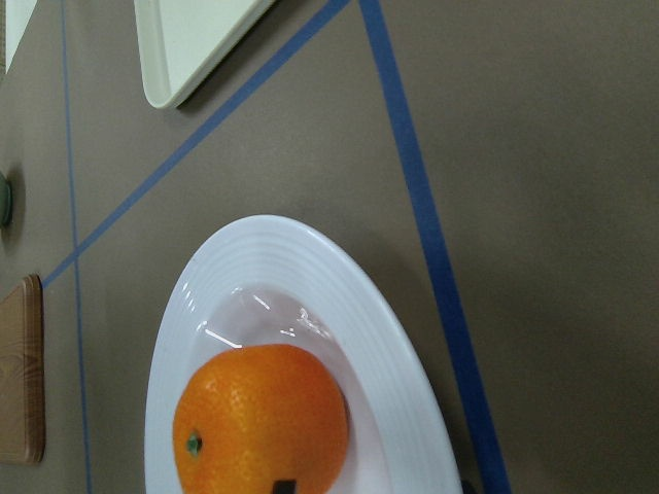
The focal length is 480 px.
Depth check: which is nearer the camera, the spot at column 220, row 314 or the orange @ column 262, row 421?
The orange @ column 262, row 421
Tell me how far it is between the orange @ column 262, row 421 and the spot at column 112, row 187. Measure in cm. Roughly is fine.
33 centimeters
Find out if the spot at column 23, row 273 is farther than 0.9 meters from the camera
No
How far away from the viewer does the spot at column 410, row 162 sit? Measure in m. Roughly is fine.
0.19 meters
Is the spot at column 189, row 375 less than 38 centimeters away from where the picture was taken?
Yes
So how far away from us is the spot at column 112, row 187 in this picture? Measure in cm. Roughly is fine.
42 centimeters
